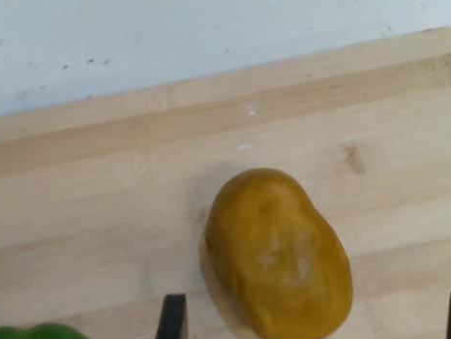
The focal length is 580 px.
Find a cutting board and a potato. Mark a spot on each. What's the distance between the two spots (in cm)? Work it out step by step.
Cutting board: at (62, 213), depth: about 35.4 cm
Potato: at (275, 252), depth: about 28.2 cm
Offset in the image plane: about 12.1 cm
Depth offset = 35.4 - 28.2 = 7.2 cm
Straight-line distance = sqrt(offset in the image plane^2 + depth offset^2) = sqrt(12.1^2 + 7.2^2) = 14.1 cm
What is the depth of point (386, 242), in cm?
33.7
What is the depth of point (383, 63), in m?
0.39
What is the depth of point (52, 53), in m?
0.42
